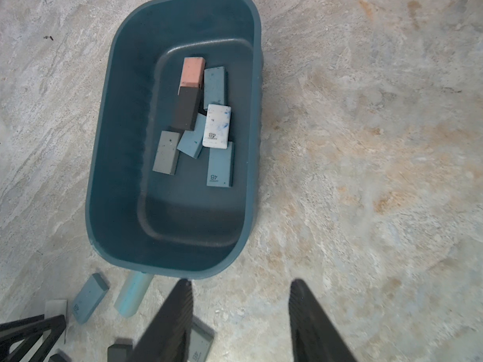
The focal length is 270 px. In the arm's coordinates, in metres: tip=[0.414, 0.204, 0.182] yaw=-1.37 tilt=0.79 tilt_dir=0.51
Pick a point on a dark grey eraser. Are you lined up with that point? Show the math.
Dark grey eraser: pixel (119, 350)
Going straight down, the gripper lands at: (297, 251)
Offset right in the image ≈ -0.182 m
Offset up in the image ≈ -0.094 m
Image right, in the arm's axes = (cos(yaw), sin(yaw)) = (cos(-1.37), sin(-1.37)) = (0.199, -0.980)
Image up, in the arm's axes = (-sin(yaw), cos(yaw)) = (0.980, 0.199)
Move = offset right × image right + offset up × image up = -0.182 × (0.199, -0.980) + (-0.094) × (0.980, 0.199) = (-0.128, 0.160) m
Target = tip + move = (0.414, 0.204) + (-0.128, 0.160) = (0.286, 0.364) m
Distance to move = √((-0.128)² + 0.160²) = 0.205 m
Lined up (within 0.02 m)? 0.205 ≥ 0.02, so no
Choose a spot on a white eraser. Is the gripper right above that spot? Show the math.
White eraser: pixel (219, 113)
Going straight down, the gripper lands at: (297, 251)
Offset right in the image ≈ -0.072 m
Offset up in the image ≈ 0.128 m
Image right, in the arm's axes = (cos(yaw), sin(yaw)) = (cos(-1.37), sin(-1.37)) = (0.199, -0.980)
Image up, in the arm's axes = (-sin(yaw), cos(yaw)) = (0.980, 0.199)
Move = offset right × image right + offset up × image up = -0.072 × (0.199, -0.980) + 0.128 × (0.980, 0.199) = (0.111, 0.096) m
Target = tip + move = (0.414, 0.204) + (0.111, 0.096) = (0.525, 0.300) m
Distance to move = √(0.111² + 0.096²) = 0.147 m
Lined up (within 0.02 m)? 0.147 ≥ 0.02, so no
